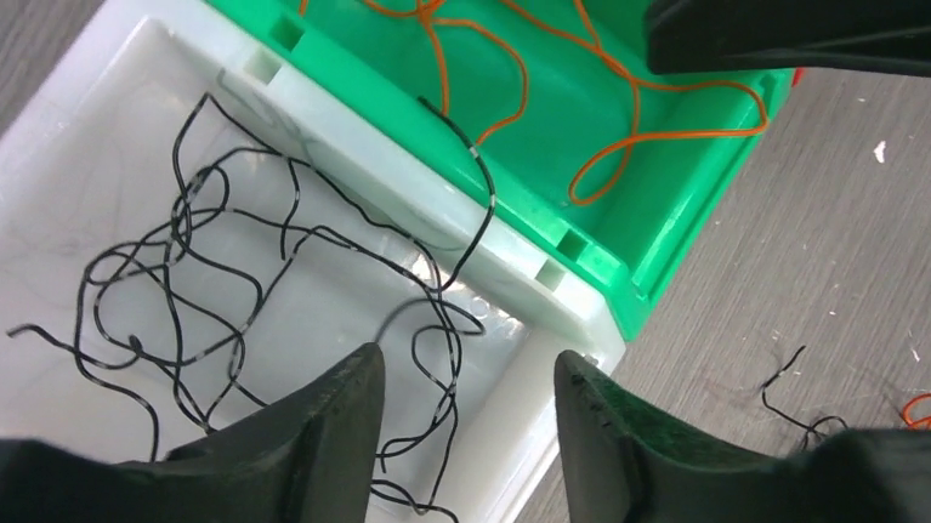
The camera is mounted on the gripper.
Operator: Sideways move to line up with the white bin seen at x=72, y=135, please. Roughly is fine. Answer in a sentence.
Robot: Taken left-right from the claw, the white bin seen at x=72, y=135 is located 0.09 metres to the left.
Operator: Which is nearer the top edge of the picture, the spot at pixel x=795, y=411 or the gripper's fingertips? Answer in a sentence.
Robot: The gripper's fingertips are nearer the top of the picture than the spot at pixel x=795, y=411.
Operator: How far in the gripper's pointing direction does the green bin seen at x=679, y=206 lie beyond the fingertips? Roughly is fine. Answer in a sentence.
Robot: In the gripper's forward direction, the gap from the tips to the green bin seen at x=679, y=206 measures 0.06 metres.
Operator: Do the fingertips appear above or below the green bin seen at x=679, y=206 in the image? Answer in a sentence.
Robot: The fingertips appear below the green bin seen at x=679, y=206 in the image.
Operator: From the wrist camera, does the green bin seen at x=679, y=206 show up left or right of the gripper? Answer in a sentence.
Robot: To grasp the green bin seen at x=679, y=206, the jaws have to slide right.
